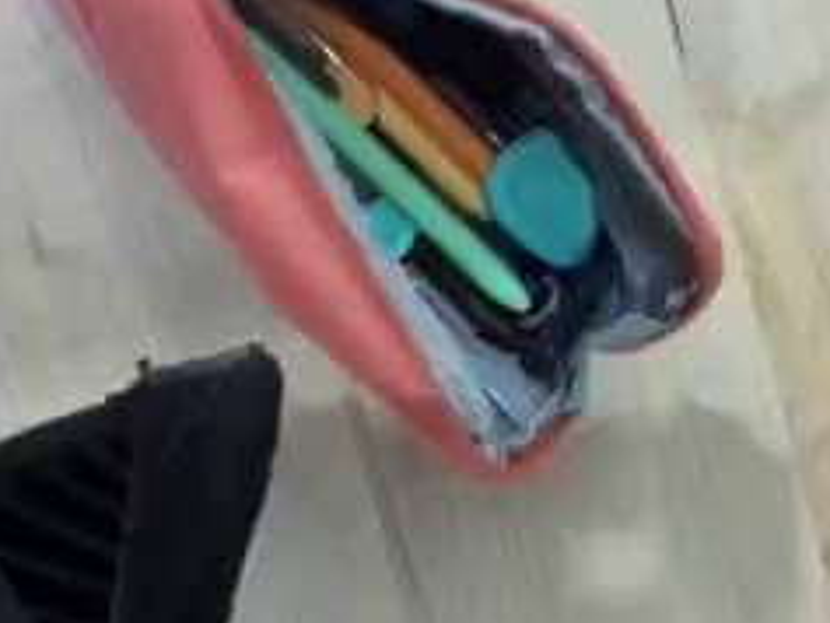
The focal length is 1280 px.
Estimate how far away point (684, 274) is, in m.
0.349
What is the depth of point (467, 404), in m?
0.334
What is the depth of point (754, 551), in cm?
42.4
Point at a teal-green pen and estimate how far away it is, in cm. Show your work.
Pixel: (362, 148)
Edge pixels: (254, 46), (526, 308)
Span in pixels = √((526 − 254)² + (308 − 46)²) = 378 px
Physical span ≈ 10.7 cm
Depth = focal length × physical span / span in pixels = 1280 × 10.7 / 378 = 36.2 cm
